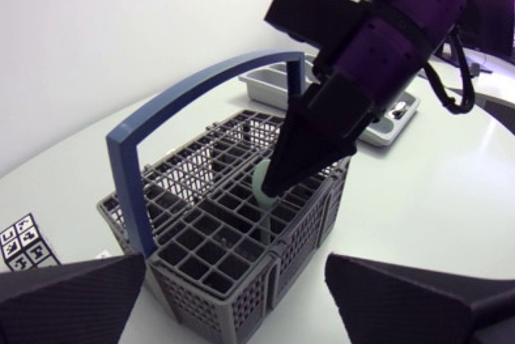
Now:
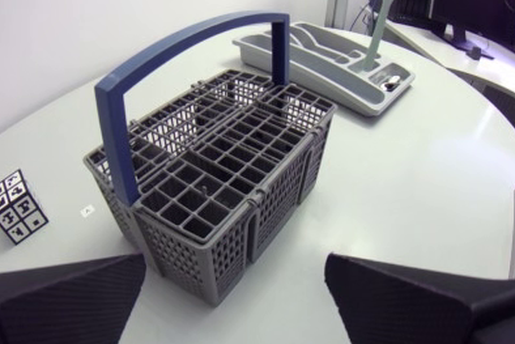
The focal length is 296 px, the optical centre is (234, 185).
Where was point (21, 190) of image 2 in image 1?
[33, 235]
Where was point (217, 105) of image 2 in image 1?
[234, 149]
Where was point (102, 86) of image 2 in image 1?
[114, 137]
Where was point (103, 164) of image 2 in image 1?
[118, 211]
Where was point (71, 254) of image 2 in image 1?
hidden
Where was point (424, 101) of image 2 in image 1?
[430, 124]
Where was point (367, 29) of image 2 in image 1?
hidden
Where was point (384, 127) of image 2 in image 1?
[395, 155]
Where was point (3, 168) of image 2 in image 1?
[12, 210]
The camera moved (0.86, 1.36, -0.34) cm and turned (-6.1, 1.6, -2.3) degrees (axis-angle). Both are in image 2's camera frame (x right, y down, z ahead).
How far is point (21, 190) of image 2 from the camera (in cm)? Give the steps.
Match in image 1: (33, 235)
Lens distortion: too large to triangulate
Depth by eye ~ 29.1 cm
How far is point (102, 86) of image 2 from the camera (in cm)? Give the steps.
Match in image 1: (114, 137)
Lens distortion: too large to triangulate
Depth by eye ~ 15.3 cm
